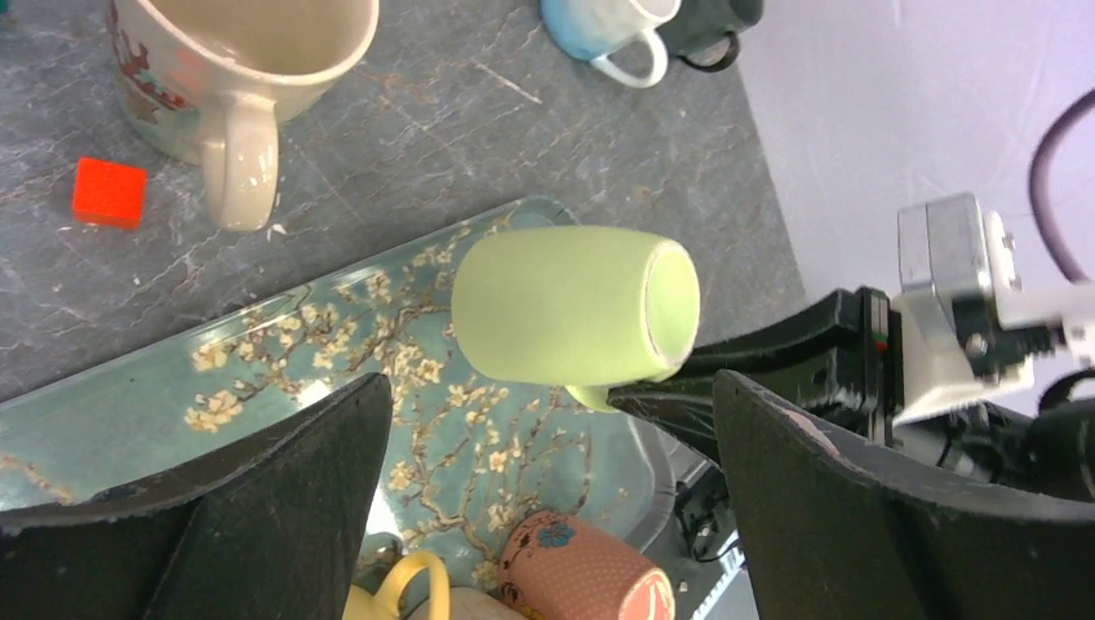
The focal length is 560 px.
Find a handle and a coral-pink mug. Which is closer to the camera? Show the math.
Handle: pixel (240, 141), depth ≈ 20.4 cm
Coral-pink mug: pixel (576, 575), depth ≈ 35.1 cm
Compare the depths: 20.4 < 35.1
Closer: handle
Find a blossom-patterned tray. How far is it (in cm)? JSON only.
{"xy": [500, 451], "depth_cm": 40.1}
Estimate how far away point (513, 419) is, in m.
0.412
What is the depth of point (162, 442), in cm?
27.5
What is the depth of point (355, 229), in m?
0.355
